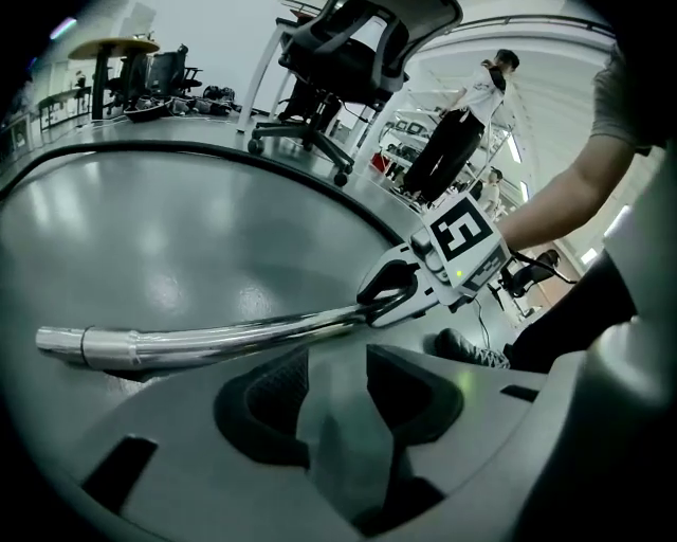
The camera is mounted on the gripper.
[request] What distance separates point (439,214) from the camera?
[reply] It's roughly 155 millimetres from the lens.
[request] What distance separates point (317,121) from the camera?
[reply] It's roughly 680 millimetres from the lens.
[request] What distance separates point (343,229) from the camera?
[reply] It's roughly 430 millimetres from the lens.
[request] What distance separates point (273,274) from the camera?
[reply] It's roughly 239 millimetres from the lens.
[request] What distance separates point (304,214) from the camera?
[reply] It's roughly 390 millimetres from the lens.
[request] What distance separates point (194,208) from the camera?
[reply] It's roughly 239 millimetres from the lens.
